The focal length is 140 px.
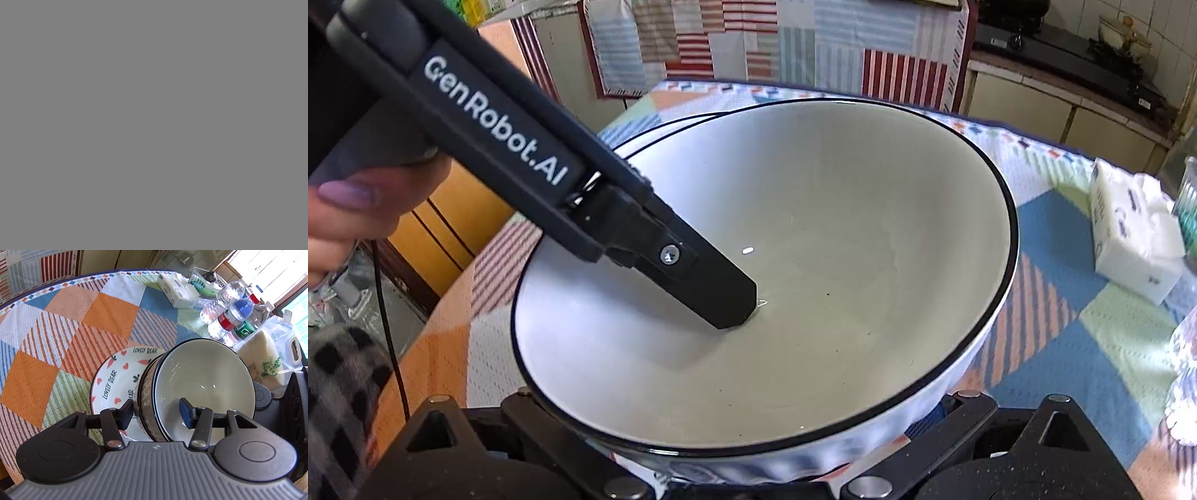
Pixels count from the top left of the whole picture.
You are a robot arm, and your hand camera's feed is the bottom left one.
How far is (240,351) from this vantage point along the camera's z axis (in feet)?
1.42

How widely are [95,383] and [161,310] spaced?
29.9 centimetres

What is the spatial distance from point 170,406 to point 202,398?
44 mm

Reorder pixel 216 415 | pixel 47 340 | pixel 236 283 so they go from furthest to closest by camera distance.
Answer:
1. pixel 236 283
2. pixel 47 340
3. pixel 216 415

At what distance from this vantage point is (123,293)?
0.38 m

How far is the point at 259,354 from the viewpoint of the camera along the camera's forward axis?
1.188ft

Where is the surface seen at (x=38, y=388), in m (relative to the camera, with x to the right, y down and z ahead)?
(-0.222, 0.038, 0.206)

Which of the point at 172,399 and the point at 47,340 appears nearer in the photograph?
the point at 172,399

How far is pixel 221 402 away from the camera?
0.16 meters

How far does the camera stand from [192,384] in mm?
173

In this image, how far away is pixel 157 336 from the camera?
36.0cm

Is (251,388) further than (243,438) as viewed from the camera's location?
Yes

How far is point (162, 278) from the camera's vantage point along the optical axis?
411 millimetres

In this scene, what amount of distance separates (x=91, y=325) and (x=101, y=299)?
3.66 inches

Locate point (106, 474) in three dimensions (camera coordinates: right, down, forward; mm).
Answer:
(-19, 40, 41)

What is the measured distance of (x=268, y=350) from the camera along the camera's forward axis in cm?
33.6

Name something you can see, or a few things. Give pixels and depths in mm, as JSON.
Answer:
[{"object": "rice bag", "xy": [263, 361], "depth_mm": 351}, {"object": "tissue pack", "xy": [176, 291], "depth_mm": 392}, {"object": "basket", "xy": [206, 282], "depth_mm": 374}, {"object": "patterned tablecloth", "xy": [67, 327], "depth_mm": 273}]

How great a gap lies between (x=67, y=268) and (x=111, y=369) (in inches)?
42.96
